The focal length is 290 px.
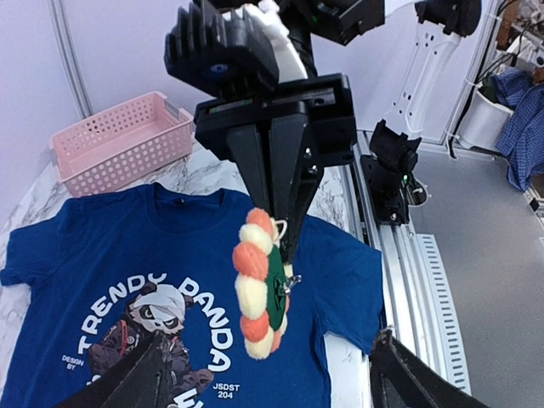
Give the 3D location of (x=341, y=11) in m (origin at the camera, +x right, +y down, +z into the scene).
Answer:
(0.055, -0.144, 0.185)

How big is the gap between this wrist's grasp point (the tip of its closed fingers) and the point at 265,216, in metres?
0.061

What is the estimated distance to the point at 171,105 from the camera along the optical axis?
0.604 metres

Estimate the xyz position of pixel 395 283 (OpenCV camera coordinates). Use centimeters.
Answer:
(20.1, 13.3, 41.7)

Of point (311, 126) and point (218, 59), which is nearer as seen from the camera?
point (218, 59)

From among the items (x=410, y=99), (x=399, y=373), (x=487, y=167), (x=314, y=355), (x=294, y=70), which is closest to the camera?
(x=399, y=373)

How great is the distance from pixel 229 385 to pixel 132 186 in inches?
16.02

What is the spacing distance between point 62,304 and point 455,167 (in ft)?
2.883

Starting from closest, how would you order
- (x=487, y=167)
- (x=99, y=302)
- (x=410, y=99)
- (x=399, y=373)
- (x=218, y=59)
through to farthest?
1. (x=399, y=373)
2. (x=218, y=59)
3. (x=99, y=302)
4. (x=410, y=99)
5. (x=487, y=167)

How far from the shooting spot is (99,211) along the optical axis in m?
0.476

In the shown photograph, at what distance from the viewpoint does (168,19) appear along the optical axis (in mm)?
545

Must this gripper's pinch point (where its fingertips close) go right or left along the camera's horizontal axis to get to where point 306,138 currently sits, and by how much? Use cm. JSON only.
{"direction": "right", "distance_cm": 2.0}

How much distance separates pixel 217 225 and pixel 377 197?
12.03 inches

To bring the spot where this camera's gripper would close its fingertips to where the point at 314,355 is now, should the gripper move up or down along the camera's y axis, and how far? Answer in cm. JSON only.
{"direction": "down", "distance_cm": 14.5}

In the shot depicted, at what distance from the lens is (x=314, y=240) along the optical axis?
442 millimetres

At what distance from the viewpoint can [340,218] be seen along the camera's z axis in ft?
1.615

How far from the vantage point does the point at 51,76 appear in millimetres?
543

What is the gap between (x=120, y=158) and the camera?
1.587ft

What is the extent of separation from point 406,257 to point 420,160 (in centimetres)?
31.0

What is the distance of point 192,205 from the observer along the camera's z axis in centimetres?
48.9

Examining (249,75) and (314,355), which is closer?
(249,75)

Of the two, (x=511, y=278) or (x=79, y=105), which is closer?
(x=511, y=278)

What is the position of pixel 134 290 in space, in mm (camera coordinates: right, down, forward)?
(-195, 132, 377)

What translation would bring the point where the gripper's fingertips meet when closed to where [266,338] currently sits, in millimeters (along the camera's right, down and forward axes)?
(-1, 6, 20)

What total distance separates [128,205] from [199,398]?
0.349 metres

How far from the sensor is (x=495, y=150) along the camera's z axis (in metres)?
0.678

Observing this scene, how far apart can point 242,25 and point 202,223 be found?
40.3 cm
